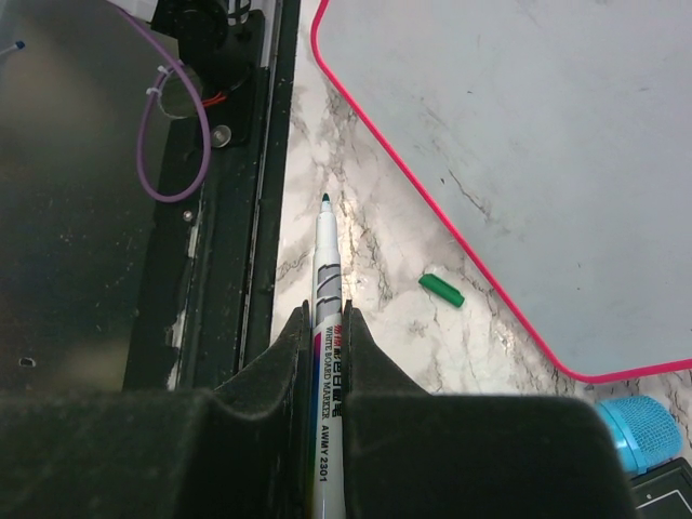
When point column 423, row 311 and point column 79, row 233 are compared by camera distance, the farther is point column 79, row 233.
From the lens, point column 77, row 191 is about 53.6 centimeters away.
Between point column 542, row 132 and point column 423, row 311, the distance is 18.6 centimeters.
